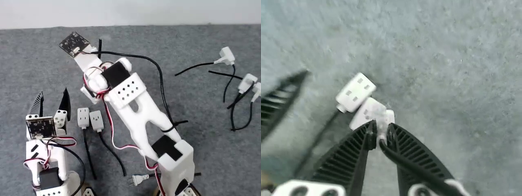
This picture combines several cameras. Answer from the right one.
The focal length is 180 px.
how far away is the surface at 387,36 from the camera in this shot
(Unit: mm)
259 millimetres.
What is the depth value of the socket at 355,91? (Unit: mm)
244 millimetres.
Estimate, in the real 3D scene, the distance from the surface at 445,106 to the socket at 355,91. (Unit: mm)
130 millimetres.
How far is the surface at 288,186 from where the picture was taken? (Unit: mm)
72 millimetres.
the surface at 313,83 vs the surface at 414,187, which is further away
The surface at 313,83.
